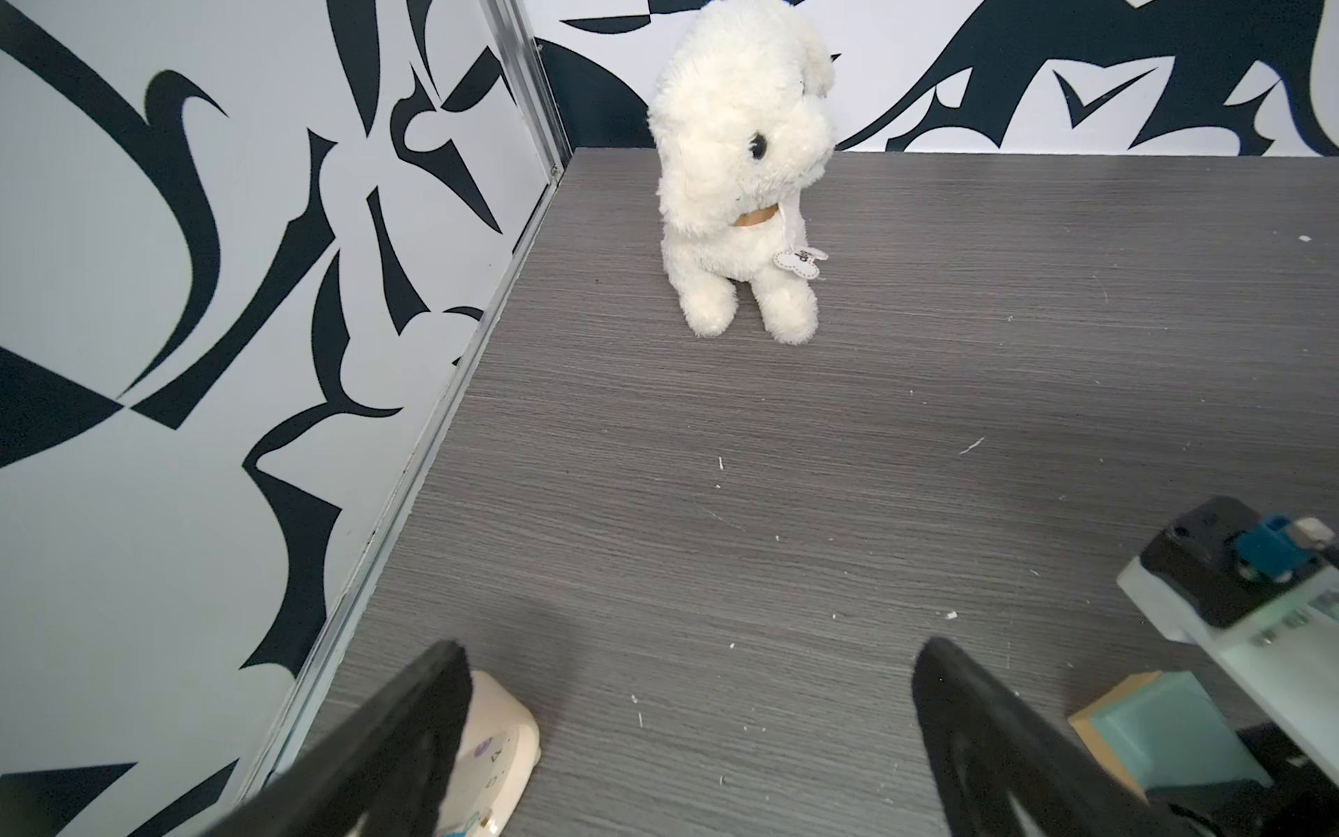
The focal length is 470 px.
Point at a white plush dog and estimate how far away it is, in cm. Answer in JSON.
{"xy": [741, 126], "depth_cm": 26.5}
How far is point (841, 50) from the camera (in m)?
0.49
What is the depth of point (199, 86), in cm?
28.1
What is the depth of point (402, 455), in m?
0.45
